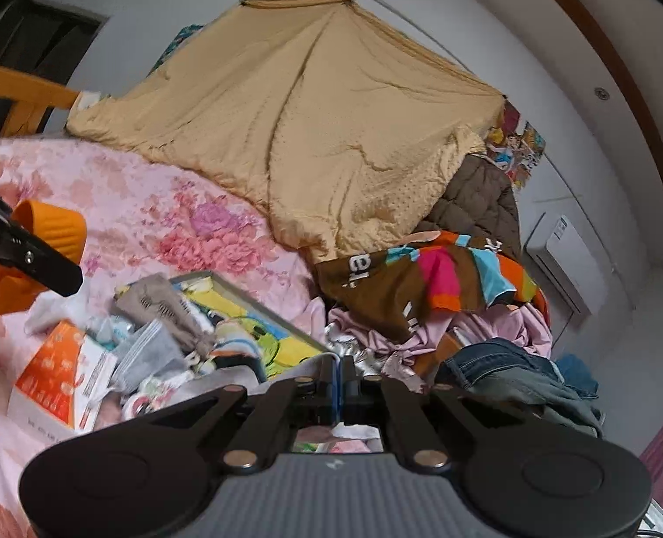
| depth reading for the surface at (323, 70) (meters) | 1.11 |
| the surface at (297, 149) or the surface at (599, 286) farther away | surface at (599, 286) |
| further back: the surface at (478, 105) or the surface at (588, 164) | surface at (588, 164) |
